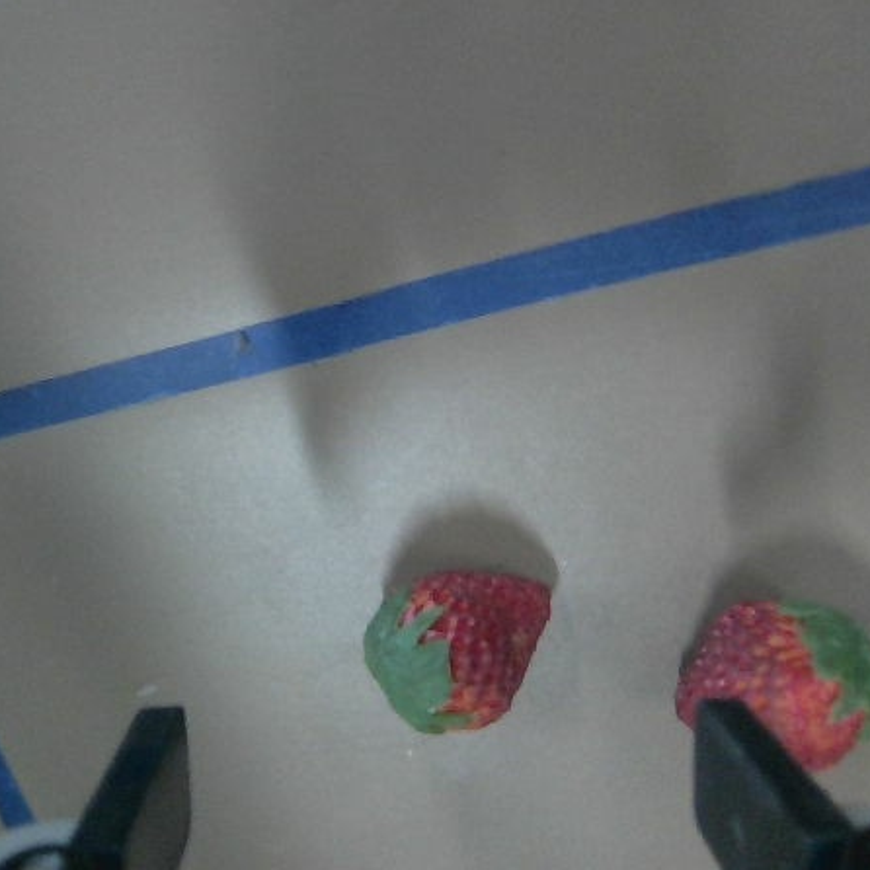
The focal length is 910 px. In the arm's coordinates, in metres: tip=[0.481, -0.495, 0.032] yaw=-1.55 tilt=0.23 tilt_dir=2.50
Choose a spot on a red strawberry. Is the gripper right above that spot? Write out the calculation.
Red strawberry: pixel (800, 664)
Spot straight below the gripper: (439, 708)
Error right in the picture ≈ 0.063 m
Error up in the picture ≈ 0.011 m
Picture right, in the arm's axes = (cos(yaw), sin(yaw)) = (cos(-1.55), sin(-1.55)) = (0.021, -1.000)
Picture up, in the arm's axes = (-sin(yaw), cos(yaw)) = (1.000, 0.021)
Move = error right × picture right + error up × picture up = 0.063 × (0.021, -1.000) + 0.011 × (1.000, 0.021) = (0.012, -0.063) m
Target = tip + move = (0.481, -0.495) + (0.012, -0.063) = (0.493, -0.558) m
Distance to move = √(0.012² + (-0.063)²) = 0.064 m
Lined up (within 0.02 m)? 0.064 ≥ 0.02, so no
